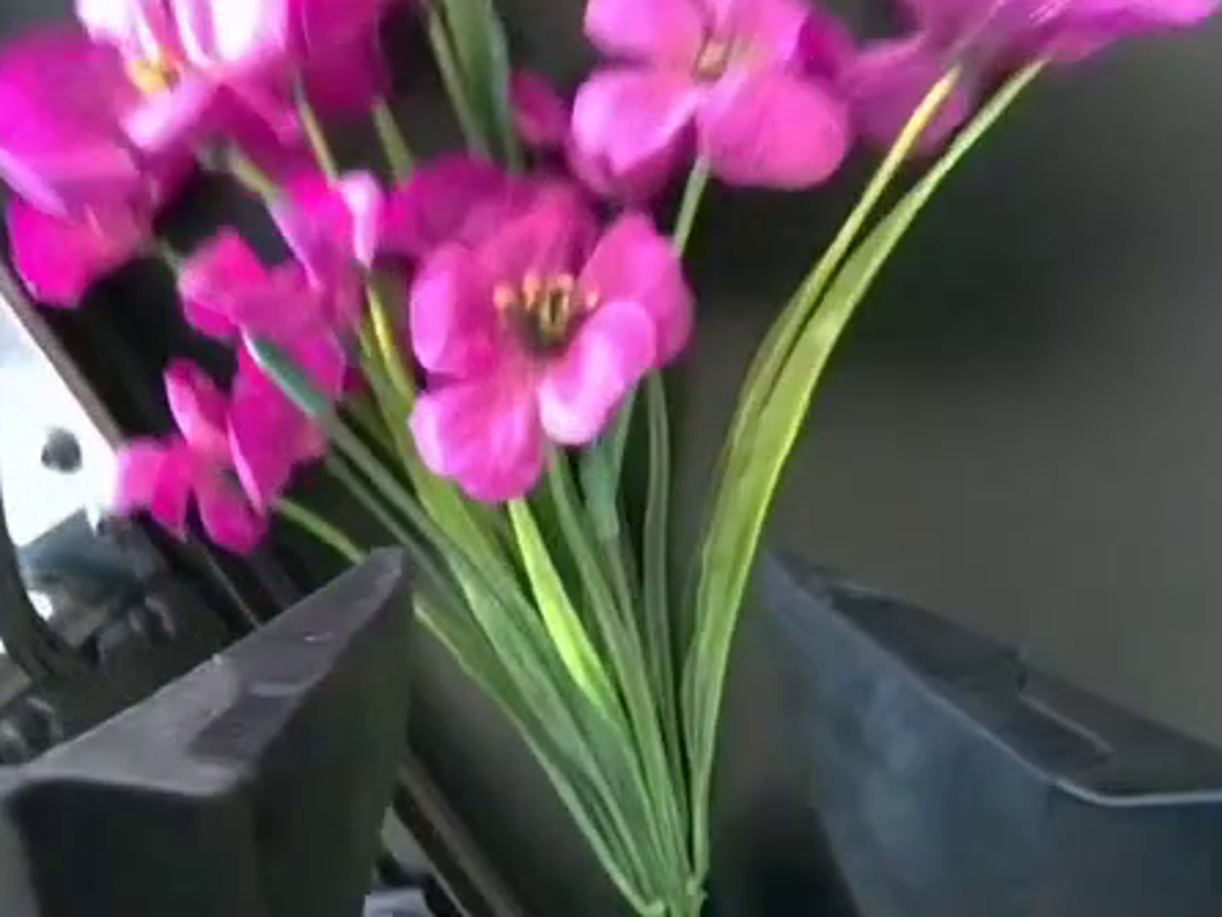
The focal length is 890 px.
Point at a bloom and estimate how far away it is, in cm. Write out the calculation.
Pixel: (547, 311)
Endpoints: (413, 426), (656, 233)
Size in the image = √((656 − 413)² + (426 − 233)²) = 310 px
Real size ≈ 3.6 cm
Distance from the camera = focal length × real size ÷ size in the image = 890 × 3.6 ÷ 310 = 10.3 cm
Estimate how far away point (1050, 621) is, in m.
0.144
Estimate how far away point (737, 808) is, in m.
0.179
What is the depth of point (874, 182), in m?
0.118
